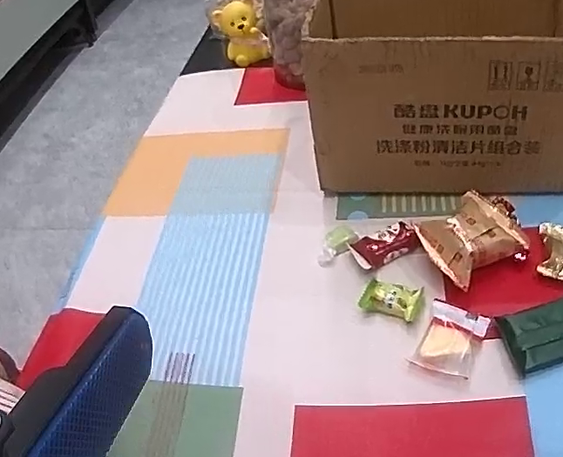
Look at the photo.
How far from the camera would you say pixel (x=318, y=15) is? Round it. Its depth is about 42 cm.
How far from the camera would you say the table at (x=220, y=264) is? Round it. Its depth is about 45 cm.
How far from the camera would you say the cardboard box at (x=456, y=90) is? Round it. Its depth is about 37 cm.
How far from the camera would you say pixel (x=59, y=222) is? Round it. Its depth is about 117 cm.
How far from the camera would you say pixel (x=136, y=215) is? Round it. Its depth is about 51 cm.
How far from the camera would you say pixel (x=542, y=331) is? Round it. Its depth is about 33 cm.
